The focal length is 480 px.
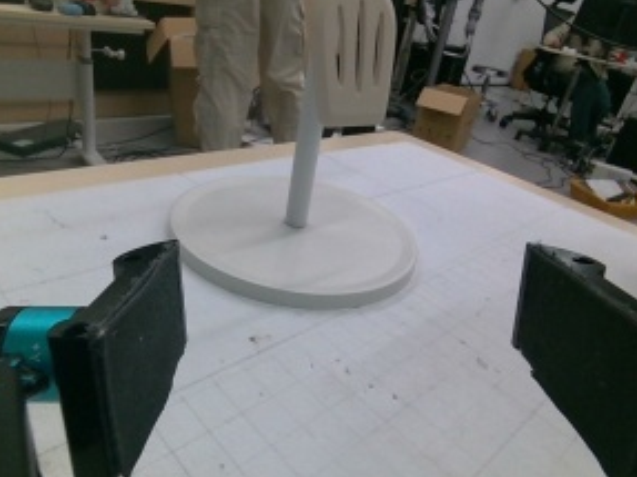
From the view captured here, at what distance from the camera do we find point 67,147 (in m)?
2.12

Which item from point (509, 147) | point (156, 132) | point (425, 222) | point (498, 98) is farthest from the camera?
point (498, 98)

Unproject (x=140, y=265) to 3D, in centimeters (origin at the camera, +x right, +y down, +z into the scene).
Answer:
(-3.3, 0.5, 8.9)

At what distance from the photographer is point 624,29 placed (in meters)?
3.33

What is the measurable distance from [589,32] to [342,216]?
3.72 meters

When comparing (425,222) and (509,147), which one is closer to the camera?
(425,222)

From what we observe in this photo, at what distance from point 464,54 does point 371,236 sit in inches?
145.47

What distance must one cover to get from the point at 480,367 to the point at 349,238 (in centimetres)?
15.0

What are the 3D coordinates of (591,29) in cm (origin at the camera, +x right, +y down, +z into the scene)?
(189.0, -144.8, 340.7)

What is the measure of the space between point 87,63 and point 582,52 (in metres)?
3.35

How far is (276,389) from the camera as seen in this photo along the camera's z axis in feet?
0.85

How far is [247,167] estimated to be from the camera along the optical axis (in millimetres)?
539

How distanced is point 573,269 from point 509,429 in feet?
0.69

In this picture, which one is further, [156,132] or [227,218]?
[156,132]

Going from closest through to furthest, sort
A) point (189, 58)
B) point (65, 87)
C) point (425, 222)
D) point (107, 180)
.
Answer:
point (107, 180), point (425, 222), point (65, 87), point (189, 58)

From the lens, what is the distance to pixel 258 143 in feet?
8.18

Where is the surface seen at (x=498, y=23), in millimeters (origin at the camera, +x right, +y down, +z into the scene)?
(1377, -1655, 3763)

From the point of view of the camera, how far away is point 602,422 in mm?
76

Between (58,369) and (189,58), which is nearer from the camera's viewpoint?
(58,369)

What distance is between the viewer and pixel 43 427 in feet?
0.69

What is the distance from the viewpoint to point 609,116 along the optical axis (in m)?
3.54

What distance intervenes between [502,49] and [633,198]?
176.4 centimetres

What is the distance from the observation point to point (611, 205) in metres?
2.53
